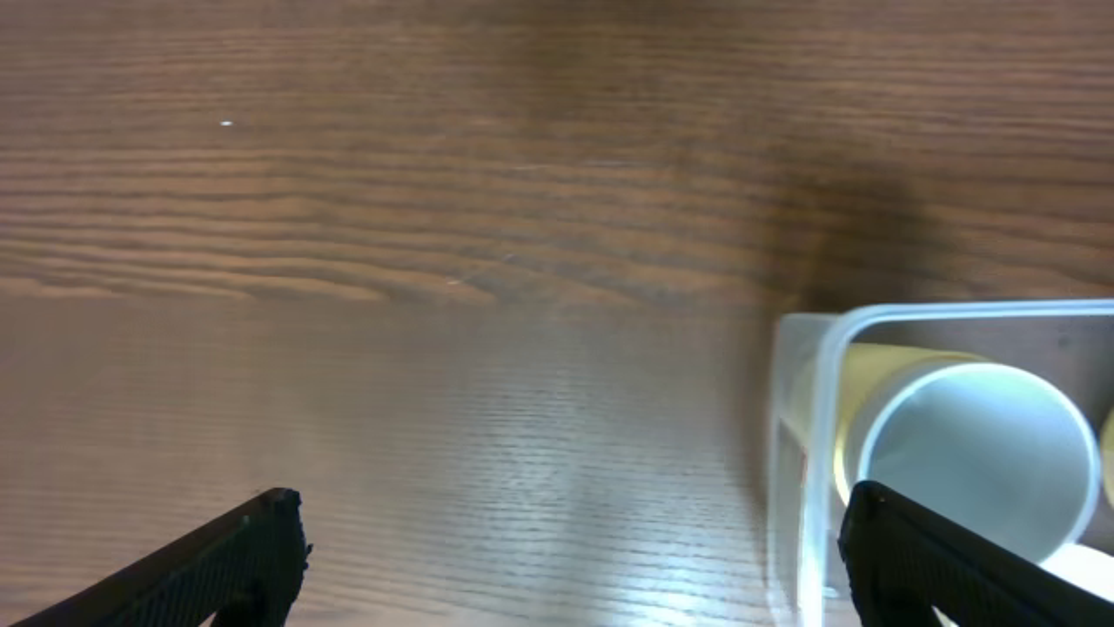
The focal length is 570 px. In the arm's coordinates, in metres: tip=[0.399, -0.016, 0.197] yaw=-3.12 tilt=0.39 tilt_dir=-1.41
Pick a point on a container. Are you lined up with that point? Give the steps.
Container: pixel (1041, 337)
Going straight down, the gripper lands at: (581, 352)
Offset right in the picture ~ 0.232 m
Offset up in the picture ~ 0.013 m
Picture right, in the arm's axes = (cos(yaw), sin(yaw)) = (cos(-3.12), sin(-3.12)) = (-1.000, -0.022)
Picture up, in the arm's axes = (-sin(yaw), cos(yaw)) = (0.022, -1.000)
Move = offset right * picture right + offset up * picture up = 0.232 * (-1.000, -0.022) + 0.013 * (0.022, -1.000) = (-0.232, -0.018) m
Goal = tip + move = (0.399, -0.016) + (-0.232, -0.018) = (0.167, -0.034) m
Distance to move = sqrt((-0.232)**2 + (-0.018)**2) = 0.233 m
Lined up (within 0.02 m)? 0.233 >= 0.02, so no
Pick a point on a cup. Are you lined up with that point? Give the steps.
Cup: pixel (972, 438)
Going straight down, the gripper lands at: (581, 352)
Offset right in the picture ~ 0.154 m
Offset up in the picture ~ -0.020 m
Picture right, in the arm's axes = (cos(yaw), sin(yaw)) = (cos(-3.12), sin(-3.12)) = (-1.000, -0.022)
Picture up, in the arm's axes = (-sin(yaw), cos(yaw)) = (0.022, -1.000)
Move = offset right * picture right + offset up * picture up = 0.154 * (-1.000, -0.022) + (-0.020) * (0.022, -1.000) = (-0.154, 0.017) m
Goal = tip + move = (0.399, -0.016) + (-0.154, 0.017) = (0.245, 0.001) m
Distance to move = sqrt((-0.154)**2 + 0.017**2) = 0.155 m
Lined up (within 0.02 m)? 0.155 >= 0.02, so no
